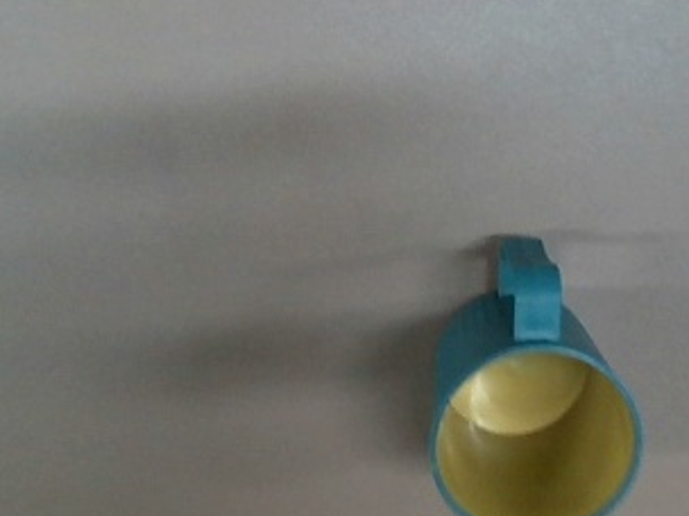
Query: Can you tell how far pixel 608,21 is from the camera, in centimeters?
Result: About 37.4 centimeters from the camera.
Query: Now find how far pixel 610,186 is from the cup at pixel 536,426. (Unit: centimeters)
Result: roughly 12.0 centimeters
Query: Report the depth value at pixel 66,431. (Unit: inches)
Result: 17.5 inches, roughly.
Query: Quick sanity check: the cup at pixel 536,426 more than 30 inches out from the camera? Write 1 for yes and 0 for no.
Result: 0
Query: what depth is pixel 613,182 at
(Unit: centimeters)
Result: It's roughly 38.9 centimeters from the lens.
